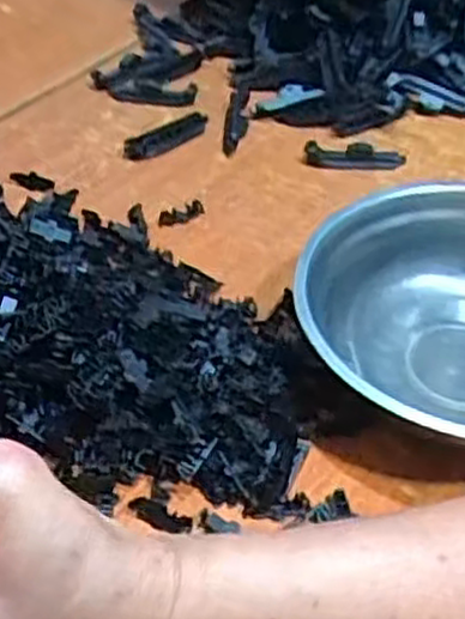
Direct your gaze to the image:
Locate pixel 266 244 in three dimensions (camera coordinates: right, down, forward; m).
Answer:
(0.023, -0.045, 0.619)

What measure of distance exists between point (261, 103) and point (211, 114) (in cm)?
4.4

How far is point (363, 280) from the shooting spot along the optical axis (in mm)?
567

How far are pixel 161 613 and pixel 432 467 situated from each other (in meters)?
0.24

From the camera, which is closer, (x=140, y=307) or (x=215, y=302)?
(x=140, y=307)

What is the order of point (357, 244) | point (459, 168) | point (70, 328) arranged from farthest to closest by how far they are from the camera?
1. point (459, 168)
2. point (357, 244)
3. point (70, 328)

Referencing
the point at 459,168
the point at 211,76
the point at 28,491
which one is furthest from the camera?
the point at 211,76

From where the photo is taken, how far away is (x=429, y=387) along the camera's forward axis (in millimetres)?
529

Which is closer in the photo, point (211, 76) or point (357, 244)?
point (357, 244)

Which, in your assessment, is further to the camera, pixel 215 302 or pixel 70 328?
pixel 215 302

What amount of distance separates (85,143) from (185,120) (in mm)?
84

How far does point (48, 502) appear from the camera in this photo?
0.28 m

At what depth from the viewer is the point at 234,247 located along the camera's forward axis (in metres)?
0.62

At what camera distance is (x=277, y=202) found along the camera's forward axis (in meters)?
0.66

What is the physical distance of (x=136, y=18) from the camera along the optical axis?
33.22 inches

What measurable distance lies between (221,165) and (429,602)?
1.458 ft

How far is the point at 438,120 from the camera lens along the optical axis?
0.74 m

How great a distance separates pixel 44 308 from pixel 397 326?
225 millimetres

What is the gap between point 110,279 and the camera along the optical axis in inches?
20.30

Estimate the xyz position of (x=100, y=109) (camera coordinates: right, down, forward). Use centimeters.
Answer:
(-11.4, -17.0, 75.4)

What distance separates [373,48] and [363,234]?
250mm

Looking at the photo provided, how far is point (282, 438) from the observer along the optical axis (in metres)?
0.48

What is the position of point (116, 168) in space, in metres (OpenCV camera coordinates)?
(-0.092, -0.111, 0.692)
